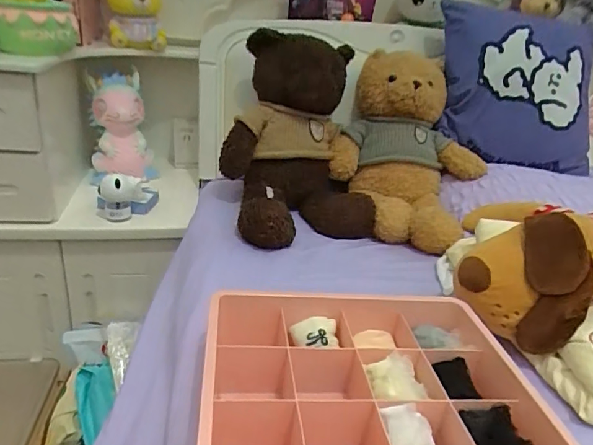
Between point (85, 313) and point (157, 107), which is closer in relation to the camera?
point (85, 313)

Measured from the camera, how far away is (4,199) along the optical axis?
0.79m

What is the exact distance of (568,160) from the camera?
991 mm

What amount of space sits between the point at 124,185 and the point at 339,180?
413 millimetres

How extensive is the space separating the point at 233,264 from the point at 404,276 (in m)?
0.29

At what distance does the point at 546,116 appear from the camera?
951 millimetres

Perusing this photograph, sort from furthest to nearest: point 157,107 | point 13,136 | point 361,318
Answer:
point 157,107 → point 13,136 → point 361,318

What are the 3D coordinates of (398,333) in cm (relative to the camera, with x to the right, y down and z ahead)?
(12.0, 13.0, 54.5)

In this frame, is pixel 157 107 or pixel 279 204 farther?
pixel 157 107

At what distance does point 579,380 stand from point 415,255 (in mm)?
331

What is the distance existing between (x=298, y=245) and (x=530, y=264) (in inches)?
14.76

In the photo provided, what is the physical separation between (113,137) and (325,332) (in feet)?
2.34

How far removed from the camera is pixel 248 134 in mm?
839

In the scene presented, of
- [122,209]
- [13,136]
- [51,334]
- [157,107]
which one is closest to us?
[13,136]

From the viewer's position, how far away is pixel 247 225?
745mm

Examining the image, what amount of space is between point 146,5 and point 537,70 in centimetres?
79.3

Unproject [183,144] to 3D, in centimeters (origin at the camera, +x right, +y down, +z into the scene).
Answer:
(-26.6, -18.4, 109.1)

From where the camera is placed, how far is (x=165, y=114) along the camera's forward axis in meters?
1.12

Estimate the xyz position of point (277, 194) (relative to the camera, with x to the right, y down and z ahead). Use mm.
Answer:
(-34, -50, 821)

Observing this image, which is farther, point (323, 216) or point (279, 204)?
point (323, 216)

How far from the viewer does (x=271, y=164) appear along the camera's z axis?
87.2cm

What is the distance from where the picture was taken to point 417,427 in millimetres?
395

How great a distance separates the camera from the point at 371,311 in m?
0.53
